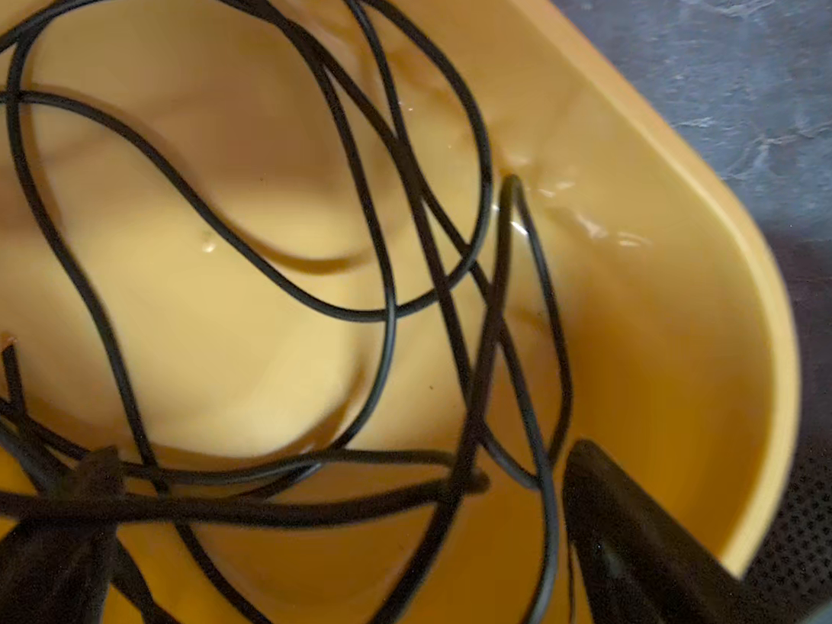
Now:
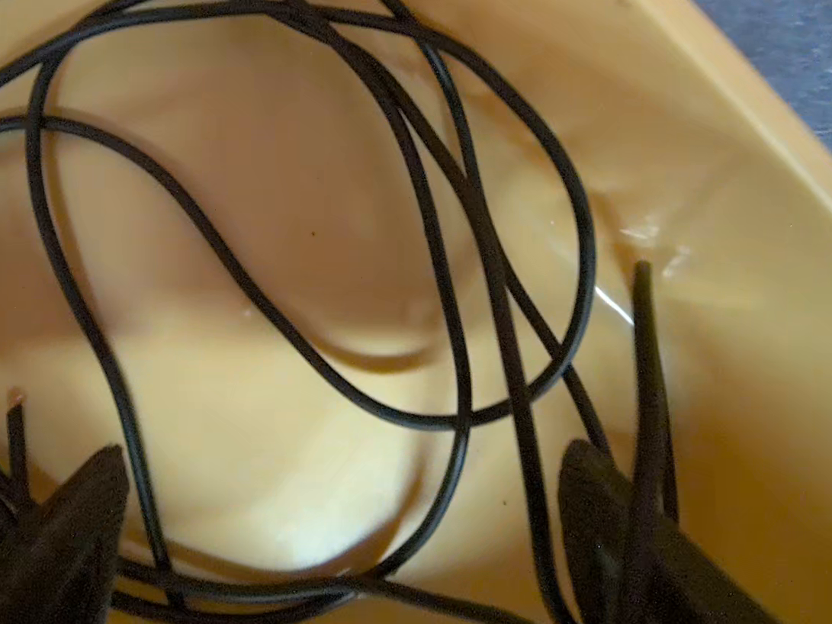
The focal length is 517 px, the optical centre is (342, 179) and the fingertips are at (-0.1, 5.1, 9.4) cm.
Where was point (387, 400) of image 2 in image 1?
[329, 299]
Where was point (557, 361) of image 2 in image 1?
[465, 257]
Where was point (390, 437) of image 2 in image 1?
[334, 334]
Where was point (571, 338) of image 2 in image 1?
[475, 239]
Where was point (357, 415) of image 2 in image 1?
[307, 320]
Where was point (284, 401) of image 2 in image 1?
[245, 312]
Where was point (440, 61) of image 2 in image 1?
[362, 11]
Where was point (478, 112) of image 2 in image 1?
[394, 66]
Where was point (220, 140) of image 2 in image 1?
[176, 103]
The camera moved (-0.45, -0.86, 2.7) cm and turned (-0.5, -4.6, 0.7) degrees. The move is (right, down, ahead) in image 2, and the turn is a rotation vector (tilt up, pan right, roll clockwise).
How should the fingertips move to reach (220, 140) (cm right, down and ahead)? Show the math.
Same point in image 1: (176, 103)
Lens distortion: small, but non-square pixels can throw off triangulation
Depth ≈ 12.7 cm
Right of the camera = (x − centre x) × depth ÷ focal length = (220 − 342) × 12.7 ÷ 517 = -3.0 cm
Down from the camera = (y − centre y) × depth ÷ focal length = (140 − 179) × 12.7 ÷ 517 = -1.0 cm
Offset = (right, down, depth) − fingertips = (-3.0, -1.0, 12.7) − (-0.1, 5.1, 9.4) = (-2.9, -6.1, 3.3) cm
Between the fingers? no
